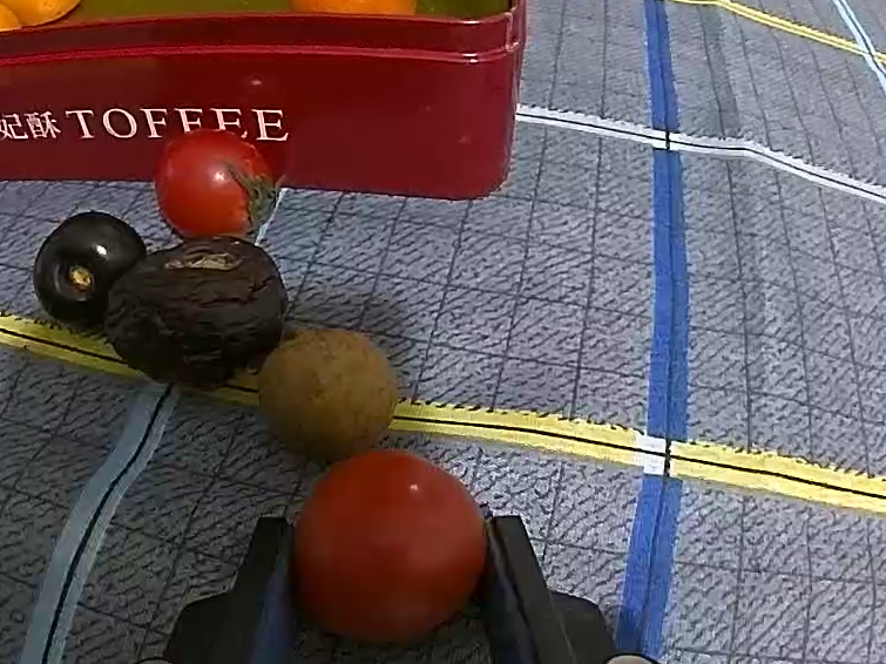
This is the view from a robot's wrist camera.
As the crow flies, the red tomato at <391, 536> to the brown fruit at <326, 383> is 34 millimetres.
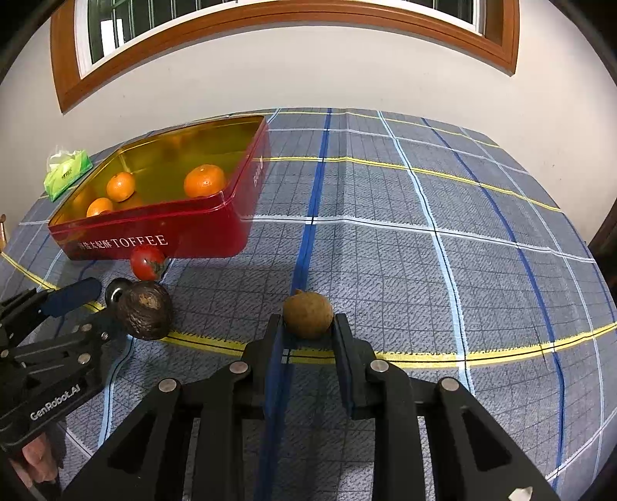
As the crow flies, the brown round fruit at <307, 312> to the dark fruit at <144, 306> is 94 millimetres.
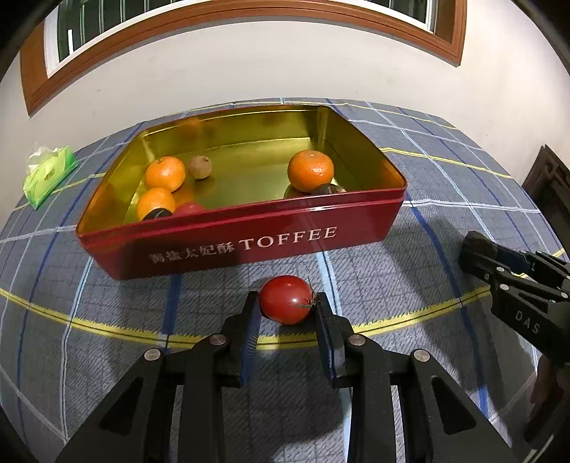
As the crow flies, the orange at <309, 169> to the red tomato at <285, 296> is 111 millimetres.
